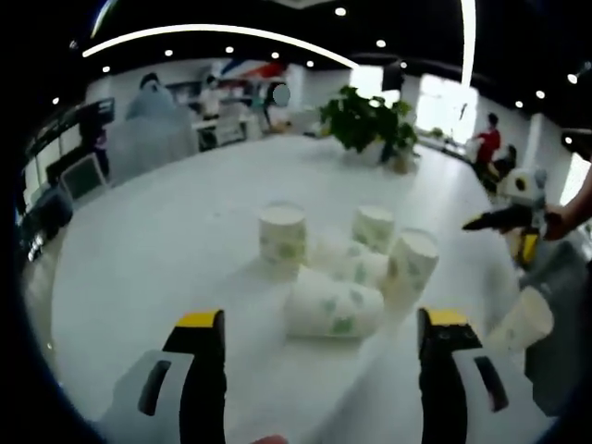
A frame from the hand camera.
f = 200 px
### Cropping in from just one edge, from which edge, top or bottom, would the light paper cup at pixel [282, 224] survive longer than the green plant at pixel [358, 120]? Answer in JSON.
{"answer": "top"}

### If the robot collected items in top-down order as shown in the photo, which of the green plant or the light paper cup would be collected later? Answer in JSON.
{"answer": "the light paper cup"}

